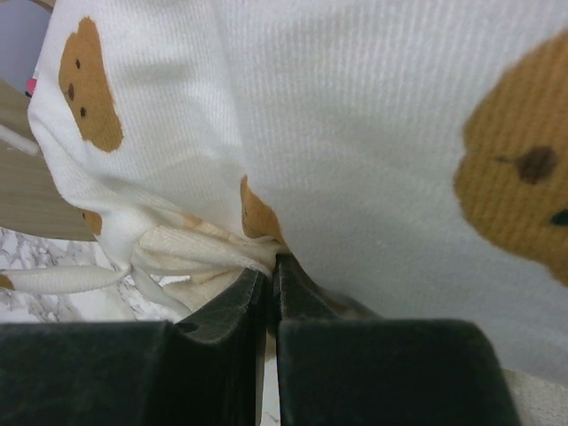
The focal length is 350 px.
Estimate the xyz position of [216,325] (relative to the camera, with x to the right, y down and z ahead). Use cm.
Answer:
(-1.5, 2.4, 7.4)

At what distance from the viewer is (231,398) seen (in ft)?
0.192

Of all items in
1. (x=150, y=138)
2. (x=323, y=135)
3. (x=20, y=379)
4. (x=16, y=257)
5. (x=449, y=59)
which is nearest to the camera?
(x=20, y=379)

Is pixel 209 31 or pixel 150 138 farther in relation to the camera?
pixel 150 138

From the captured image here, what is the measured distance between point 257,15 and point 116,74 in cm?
5.7

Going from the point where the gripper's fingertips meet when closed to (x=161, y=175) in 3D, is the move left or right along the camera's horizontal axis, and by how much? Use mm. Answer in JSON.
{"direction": "left", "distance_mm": 36}

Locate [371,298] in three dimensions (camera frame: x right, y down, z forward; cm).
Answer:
(2.5, 2.4, 10.1)

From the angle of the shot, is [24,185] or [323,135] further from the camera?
[24,185]

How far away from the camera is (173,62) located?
96 mm

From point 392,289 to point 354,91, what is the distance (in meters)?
0.053

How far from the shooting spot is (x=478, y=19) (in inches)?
1.96

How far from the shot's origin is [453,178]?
0.062 m

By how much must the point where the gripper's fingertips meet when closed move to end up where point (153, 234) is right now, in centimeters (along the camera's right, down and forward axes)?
(-4.7, -1.2, -1.2)

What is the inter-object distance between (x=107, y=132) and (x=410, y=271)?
0.332 feet

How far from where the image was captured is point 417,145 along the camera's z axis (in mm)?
63

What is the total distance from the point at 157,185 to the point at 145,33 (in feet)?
0.156

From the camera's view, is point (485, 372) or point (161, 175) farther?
point (161, 175)

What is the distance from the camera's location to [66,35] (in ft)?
0.361

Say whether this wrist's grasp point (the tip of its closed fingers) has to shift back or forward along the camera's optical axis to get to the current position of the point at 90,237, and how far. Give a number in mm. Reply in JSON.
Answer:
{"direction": "forward", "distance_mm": 99}

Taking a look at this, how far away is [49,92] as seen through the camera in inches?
5.02

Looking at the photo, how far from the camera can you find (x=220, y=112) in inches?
3.78

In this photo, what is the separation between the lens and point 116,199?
0.137 metres

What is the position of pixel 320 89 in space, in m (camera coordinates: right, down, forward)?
(0.007, -0.025, 0.068)

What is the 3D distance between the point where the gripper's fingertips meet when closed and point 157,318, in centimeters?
26.0

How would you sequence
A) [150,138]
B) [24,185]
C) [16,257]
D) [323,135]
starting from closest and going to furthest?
[323,135], [150,138], [24,185], [16,257]

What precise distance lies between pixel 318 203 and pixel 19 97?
191 millimetres

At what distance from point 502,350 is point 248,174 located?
77 millimetres
